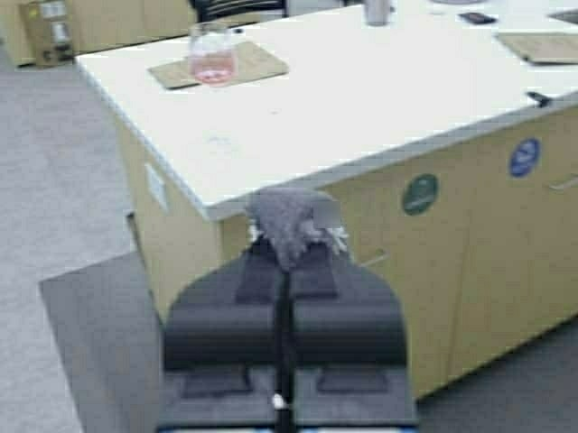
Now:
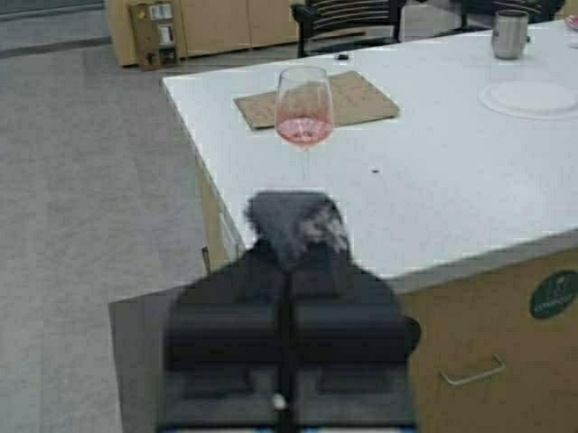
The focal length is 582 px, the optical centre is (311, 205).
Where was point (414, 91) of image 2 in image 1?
[301, 53]
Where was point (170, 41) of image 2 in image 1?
[65, 38]
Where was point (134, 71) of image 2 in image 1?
[30, 70]
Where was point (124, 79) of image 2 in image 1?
[21, 79]
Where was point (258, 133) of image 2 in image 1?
[172, 92]
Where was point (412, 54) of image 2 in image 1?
[298, 25]
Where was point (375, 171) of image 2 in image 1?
[274, 113]
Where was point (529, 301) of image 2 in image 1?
[401, 200]
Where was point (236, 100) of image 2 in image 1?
[149, 69]
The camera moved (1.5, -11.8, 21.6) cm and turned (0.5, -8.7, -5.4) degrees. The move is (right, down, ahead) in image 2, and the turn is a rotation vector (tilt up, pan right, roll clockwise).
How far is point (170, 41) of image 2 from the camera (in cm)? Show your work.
In image 1: (65, 38)
Lens distortion: small
With the camera's turn undone = (65, 38) rotated by (-0.5, 8.7, 5.4) degrees = (179, 34)
Parallax in x = 179 − 170 = 9 px, too small to triangulate
Estimated depth ≈ 396.2 cm
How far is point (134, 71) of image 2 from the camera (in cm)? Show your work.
In image 1: (30, 70)
Lens distortion: small
With the camera's turn undone = (30, 70) rotated by (-0.5, 8.7, 5.4) degrees = (145, 62)
Parallax in x = 145 − 134 = 11 px
Pixels from centre = 145 − 311 = -166 px
Depth = (focal length × move right − pixels from centre × move ahead) ÷ parallax = (582 × 1.5 − (-166) × 21.6) ÷ 11 = (873 − (-3585.6)) ÷ 11 = 4458.6 ÷ 11 = 405.3 cm
